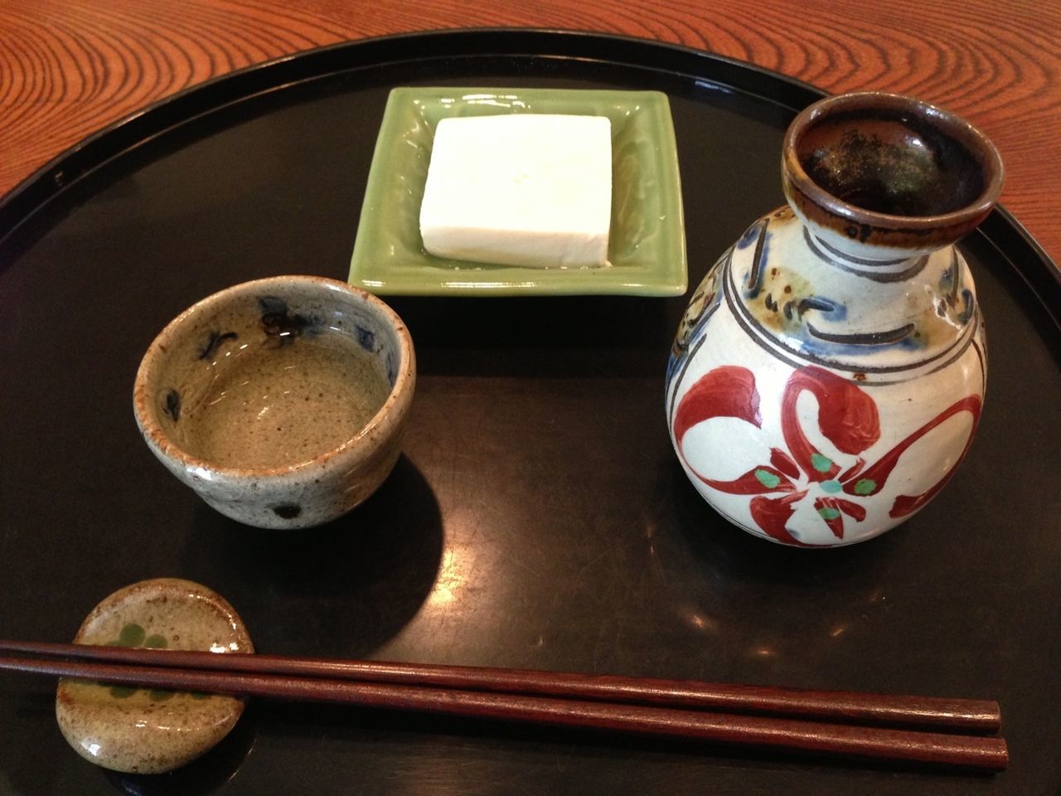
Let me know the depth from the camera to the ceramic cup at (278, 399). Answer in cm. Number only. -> 27.2
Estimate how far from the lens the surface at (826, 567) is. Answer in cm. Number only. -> 25.2
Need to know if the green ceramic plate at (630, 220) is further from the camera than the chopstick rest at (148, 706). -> Yes.
